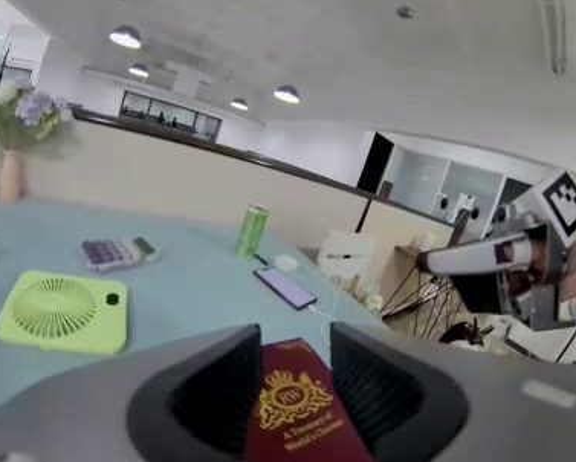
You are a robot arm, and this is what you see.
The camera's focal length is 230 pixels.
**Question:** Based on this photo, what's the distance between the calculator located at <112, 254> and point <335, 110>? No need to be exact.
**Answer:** around 203 inches

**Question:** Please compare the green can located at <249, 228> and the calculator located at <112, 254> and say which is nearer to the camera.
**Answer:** the calculator

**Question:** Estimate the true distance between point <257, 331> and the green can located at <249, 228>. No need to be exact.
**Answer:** around 20 inches

